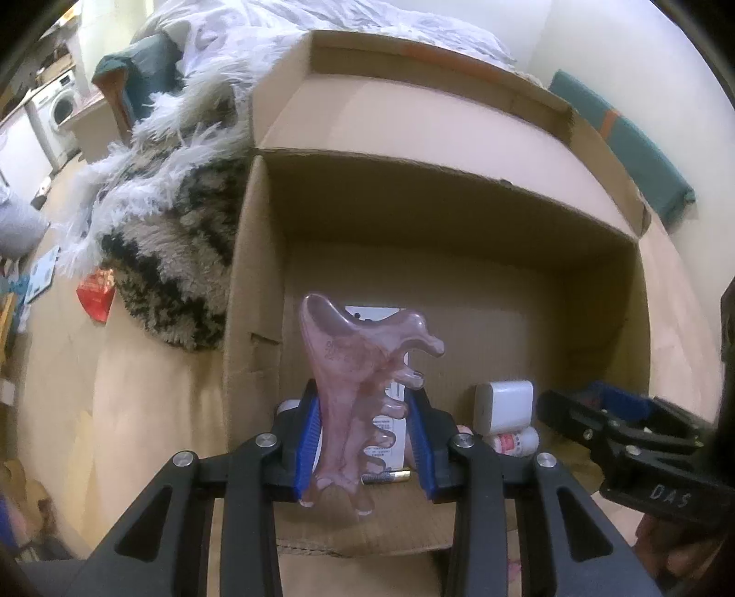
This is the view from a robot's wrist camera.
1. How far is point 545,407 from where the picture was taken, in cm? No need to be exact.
~12 cm
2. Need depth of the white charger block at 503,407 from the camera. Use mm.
~185 mm
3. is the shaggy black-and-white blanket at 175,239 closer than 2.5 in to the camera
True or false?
False
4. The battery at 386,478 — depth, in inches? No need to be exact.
~7 in
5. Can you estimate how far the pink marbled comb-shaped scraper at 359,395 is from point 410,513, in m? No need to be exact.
~0.08 m
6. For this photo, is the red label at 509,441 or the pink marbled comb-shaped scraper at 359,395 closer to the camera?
The pink marbled comb-shaped scraper
